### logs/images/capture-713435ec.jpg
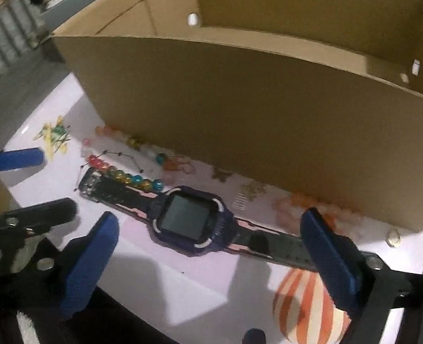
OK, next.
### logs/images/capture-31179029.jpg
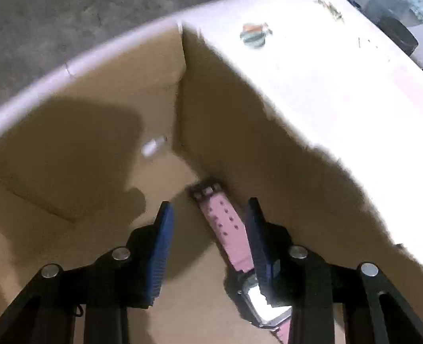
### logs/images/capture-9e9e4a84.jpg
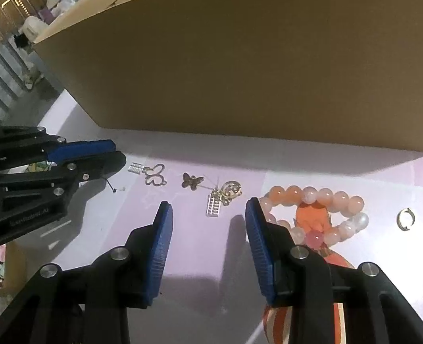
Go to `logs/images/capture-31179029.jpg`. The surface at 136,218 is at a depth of 0.183 meters.
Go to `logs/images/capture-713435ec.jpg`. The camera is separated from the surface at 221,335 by 0.133 meters.
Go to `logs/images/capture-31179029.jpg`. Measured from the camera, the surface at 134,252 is 0.078 meters away.
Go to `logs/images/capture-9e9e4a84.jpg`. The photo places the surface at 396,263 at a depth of 0.099 meters.
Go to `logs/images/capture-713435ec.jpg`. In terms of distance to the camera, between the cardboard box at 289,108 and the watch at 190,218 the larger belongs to the watch.
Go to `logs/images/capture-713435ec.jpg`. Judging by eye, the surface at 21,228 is 0.104 meters from the camera.
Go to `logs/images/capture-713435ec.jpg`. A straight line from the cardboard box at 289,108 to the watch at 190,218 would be 0.094 meters long.
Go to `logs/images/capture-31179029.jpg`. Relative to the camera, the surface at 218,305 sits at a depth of 0.162 meters.
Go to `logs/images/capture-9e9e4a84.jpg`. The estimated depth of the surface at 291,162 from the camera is 0.151 meters.
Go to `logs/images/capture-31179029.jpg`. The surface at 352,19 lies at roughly 0.330 meters from the camera.
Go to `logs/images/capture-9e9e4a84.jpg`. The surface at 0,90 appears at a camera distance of 1.660 meters.
